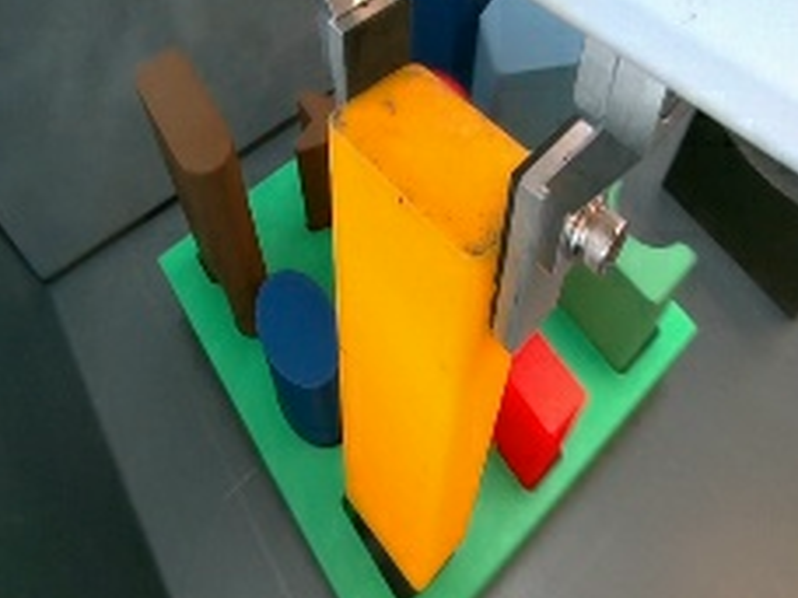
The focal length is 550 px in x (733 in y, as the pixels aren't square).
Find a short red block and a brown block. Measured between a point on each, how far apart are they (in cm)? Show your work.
Short red block: pixel (544, 396), depth ≈ 24.5 cm
Brown block: pixel (194, 138), depth ≈ 23.2 cm
Difference in the image plane ≈ 17.3 cm
Depth difference = 24.5 − 23.2 = 1.3 cm
Straight-line distance = √(difference in the image plane² + depth difference²) = √(17.3² + 1.3²) = 17.3 cm
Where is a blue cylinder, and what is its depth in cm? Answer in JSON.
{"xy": [295, 323], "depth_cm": 25.8}
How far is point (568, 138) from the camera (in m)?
0.12
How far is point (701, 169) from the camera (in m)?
0.39
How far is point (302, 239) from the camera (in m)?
0.34
